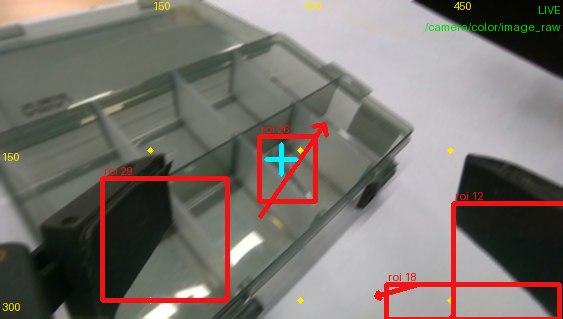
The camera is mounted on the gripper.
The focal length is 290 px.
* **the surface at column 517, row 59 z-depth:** 37.5 centimeters.
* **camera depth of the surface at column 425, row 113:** 27.4 centimeters.
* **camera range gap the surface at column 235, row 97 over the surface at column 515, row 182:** 16.0 centimeters.
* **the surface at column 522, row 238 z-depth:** 7.0 centimeters.
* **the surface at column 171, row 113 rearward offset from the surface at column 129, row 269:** 14.3 centimeters.
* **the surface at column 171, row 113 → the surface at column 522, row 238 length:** 20.7 centimeters.
